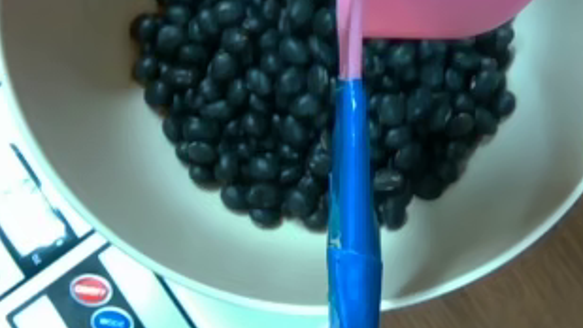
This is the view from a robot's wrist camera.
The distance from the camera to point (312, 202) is 8.0 inches.
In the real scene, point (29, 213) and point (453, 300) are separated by 6.5 inches, point to point.
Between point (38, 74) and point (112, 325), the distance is 4.0 inches.
